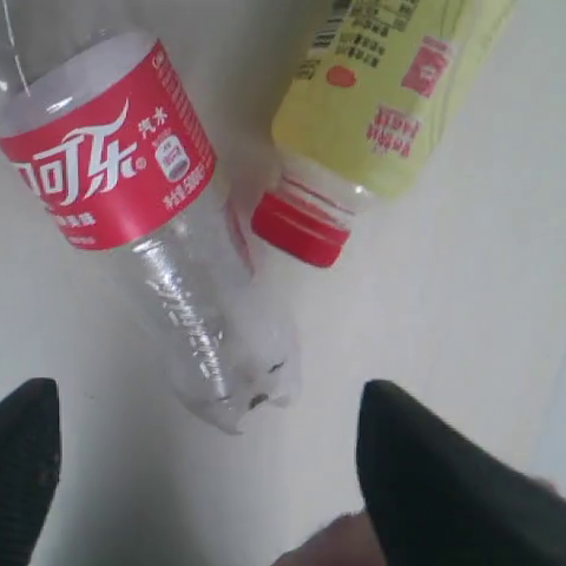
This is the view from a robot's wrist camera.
Lining my fingers up with the yellow label seen at (389,70) takes a sideways move of 6.5 cm to the right.
Only counting the approach direction, the yellow label seen at (389,70) is forward of the fingertip plane by 11.9 cm.
The up/down move of the end effector in its own frame that lines it up with the yellow label seen at (389,70) is 6.4 cm up.
